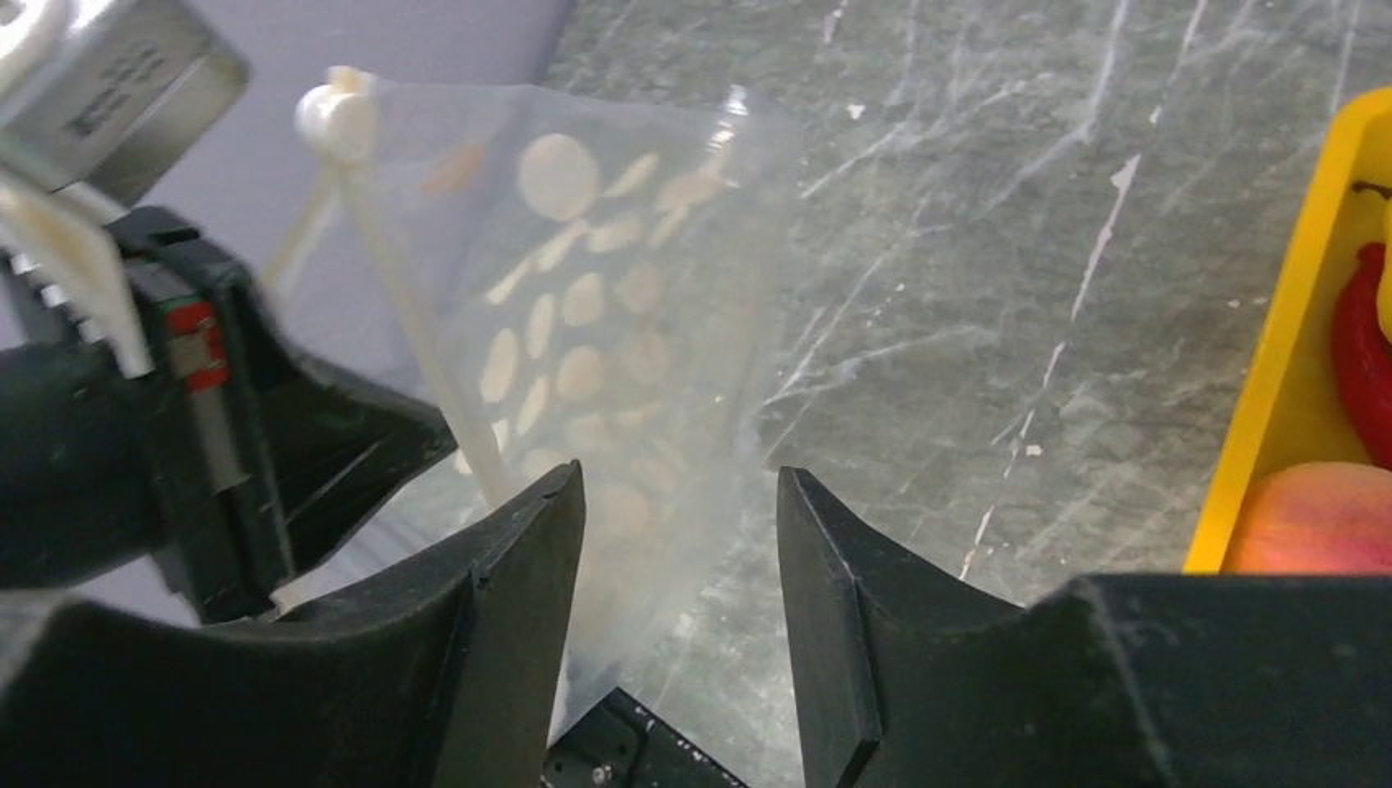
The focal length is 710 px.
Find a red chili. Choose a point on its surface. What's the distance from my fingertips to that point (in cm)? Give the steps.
Where the fingertips would meet: at (681, 480), depth: about 14.9 cm
Red chili: at (1359, 345), depth: about 31.2 cm
Ahead = object depth - fingertip depth = 31.2 - 14.9 = 16.3 cm
Right of the fingertips: about 29.4 cm
Down from the fingertips: about -3.9 cm
Straight-line distance = sqrt(ahead^2 + right^2 + down^2) = sqrt(16.3^2 + 29.4^2 + (-3.9)^2) = 33.8 cm
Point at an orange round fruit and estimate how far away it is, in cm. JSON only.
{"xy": [1315, 517], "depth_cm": 27.6}
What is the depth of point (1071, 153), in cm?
41.6
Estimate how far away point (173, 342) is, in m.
0.15
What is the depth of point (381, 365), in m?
0.67
